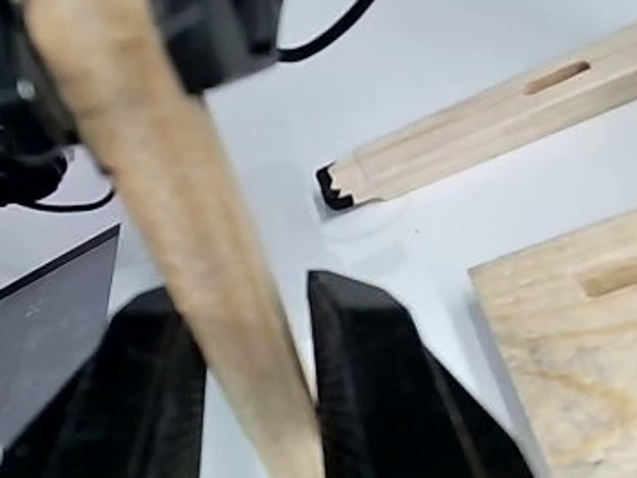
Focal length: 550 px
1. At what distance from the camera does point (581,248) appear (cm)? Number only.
21.7
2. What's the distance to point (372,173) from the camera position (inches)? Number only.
12.4
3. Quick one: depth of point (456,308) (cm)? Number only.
25.1
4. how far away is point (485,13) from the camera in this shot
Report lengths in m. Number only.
0.418
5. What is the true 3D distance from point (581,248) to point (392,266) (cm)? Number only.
8.9
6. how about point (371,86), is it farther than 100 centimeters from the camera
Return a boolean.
false
